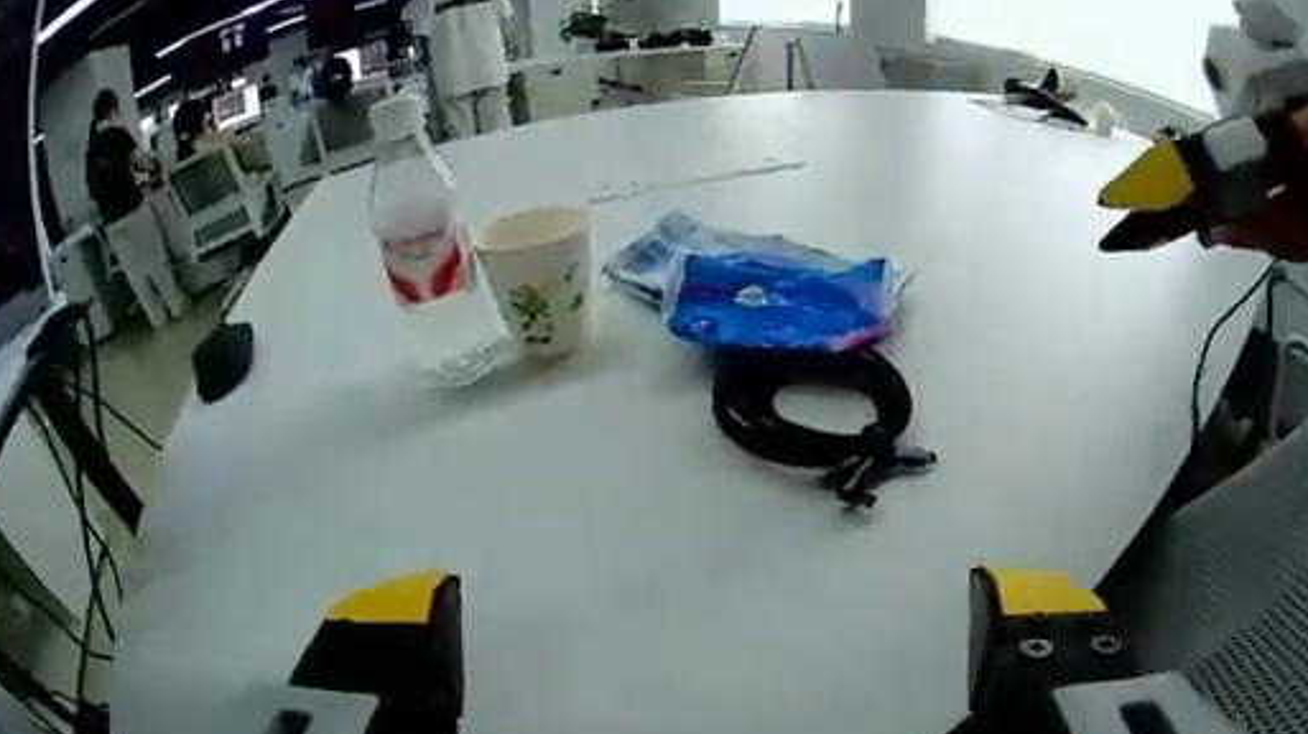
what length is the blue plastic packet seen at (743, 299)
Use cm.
13.4 centimeters
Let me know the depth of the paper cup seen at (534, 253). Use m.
0.284 meters
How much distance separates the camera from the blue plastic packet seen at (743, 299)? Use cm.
32.9 centimeters
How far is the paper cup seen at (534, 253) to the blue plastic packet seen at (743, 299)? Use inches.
5.0 inches
